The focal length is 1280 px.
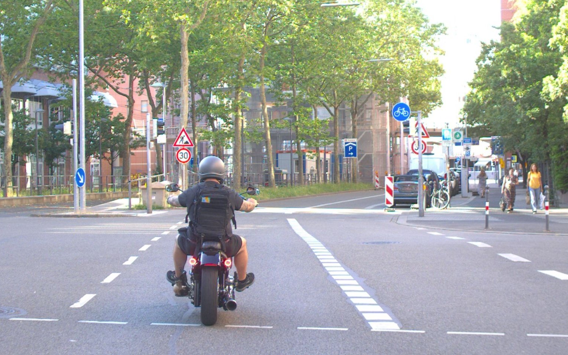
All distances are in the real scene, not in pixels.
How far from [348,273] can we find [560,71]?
2455 cm

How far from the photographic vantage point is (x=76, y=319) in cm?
1253

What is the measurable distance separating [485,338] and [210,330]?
2.45 meters

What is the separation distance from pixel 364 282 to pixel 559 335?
4884mm

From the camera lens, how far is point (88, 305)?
44.9 feet

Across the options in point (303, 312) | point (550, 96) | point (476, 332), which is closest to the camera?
point (476, 332)

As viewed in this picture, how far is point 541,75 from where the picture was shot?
132 ft

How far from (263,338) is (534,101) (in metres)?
31.0

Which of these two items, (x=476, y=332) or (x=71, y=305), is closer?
(x=476, y=332)

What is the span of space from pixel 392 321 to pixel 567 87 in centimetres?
2794

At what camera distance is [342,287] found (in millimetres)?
15724

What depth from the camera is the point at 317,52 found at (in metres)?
73.1

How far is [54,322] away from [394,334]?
326 centimetres

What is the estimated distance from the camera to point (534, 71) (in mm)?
40420

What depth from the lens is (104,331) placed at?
1160 centimetres

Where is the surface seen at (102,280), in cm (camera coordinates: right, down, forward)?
(-239, 134, 1674)

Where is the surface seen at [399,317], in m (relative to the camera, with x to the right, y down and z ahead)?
(1.16, 1.39, 12.82)

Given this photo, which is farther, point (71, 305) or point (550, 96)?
point (550, 96)

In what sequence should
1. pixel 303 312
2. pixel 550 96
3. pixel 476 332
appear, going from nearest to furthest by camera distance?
pixel 476 332 < pixel 303 312 < pixel 550 96

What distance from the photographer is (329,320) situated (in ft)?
41.1

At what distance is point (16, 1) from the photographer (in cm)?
5810

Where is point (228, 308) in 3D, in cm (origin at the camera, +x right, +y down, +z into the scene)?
(-52, 120, 1180)
